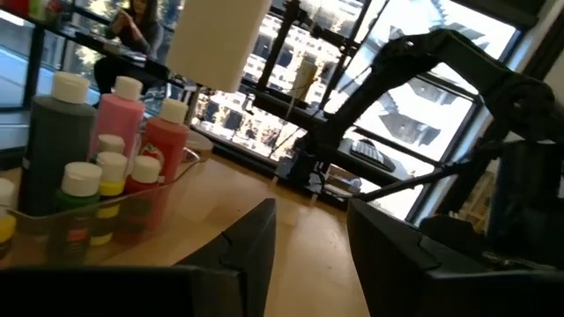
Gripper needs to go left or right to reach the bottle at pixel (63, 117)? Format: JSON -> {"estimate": "left"}
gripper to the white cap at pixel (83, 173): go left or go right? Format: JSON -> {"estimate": "left"}
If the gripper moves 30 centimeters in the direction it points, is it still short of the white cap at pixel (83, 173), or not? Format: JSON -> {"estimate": false}
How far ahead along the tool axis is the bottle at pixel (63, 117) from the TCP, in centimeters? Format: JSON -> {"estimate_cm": 15.8}
